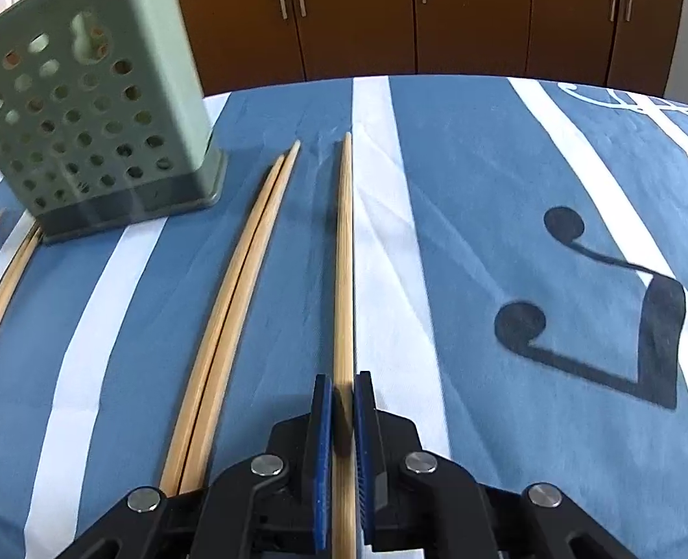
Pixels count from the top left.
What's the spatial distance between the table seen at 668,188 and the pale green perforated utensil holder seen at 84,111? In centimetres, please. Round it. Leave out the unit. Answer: 34
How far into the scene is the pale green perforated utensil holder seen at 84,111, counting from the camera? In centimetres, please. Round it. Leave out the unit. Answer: 15
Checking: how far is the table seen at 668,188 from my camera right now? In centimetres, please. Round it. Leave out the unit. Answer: 19
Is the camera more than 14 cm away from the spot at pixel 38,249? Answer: Yes
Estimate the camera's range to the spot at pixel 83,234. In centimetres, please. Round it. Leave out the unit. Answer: 21
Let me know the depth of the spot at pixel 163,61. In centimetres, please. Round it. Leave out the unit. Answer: 14
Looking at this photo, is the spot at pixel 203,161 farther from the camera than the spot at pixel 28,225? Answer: No
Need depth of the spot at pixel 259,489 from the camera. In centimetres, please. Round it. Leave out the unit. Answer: 7
